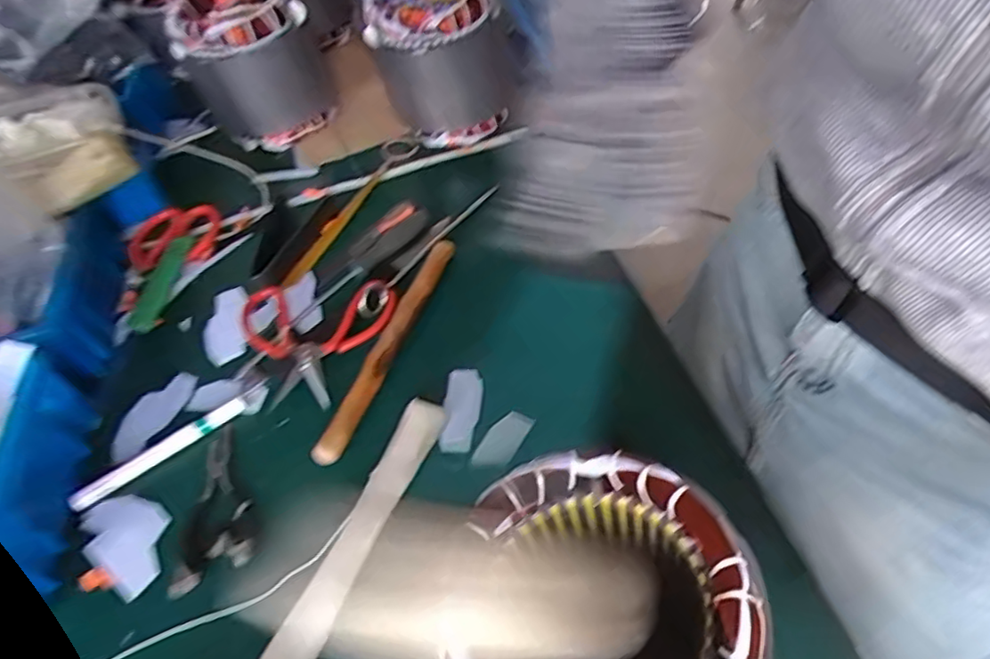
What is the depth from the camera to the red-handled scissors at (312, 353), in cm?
55.9
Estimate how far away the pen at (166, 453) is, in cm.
51.3
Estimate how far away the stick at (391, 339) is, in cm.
55.7
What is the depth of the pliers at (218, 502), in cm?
48.1
